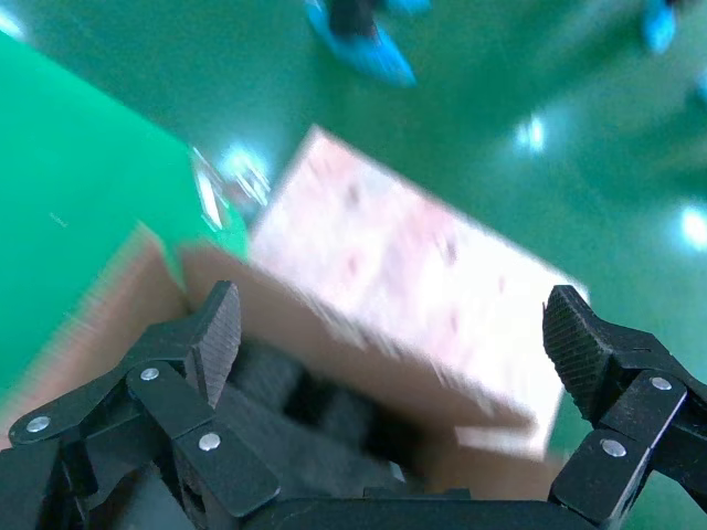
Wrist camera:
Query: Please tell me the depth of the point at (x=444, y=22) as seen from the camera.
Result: That's 580 mm.
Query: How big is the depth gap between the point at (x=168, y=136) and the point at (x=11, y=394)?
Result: Something like 68 mm.
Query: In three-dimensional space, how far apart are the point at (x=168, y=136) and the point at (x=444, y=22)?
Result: 351 mm or so.
